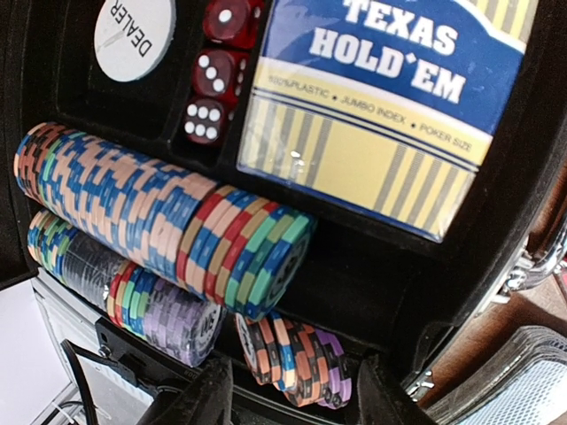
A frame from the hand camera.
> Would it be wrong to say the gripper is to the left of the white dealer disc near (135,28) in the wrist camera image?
Yes.
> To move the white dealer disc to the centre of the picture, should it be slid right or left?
Right.
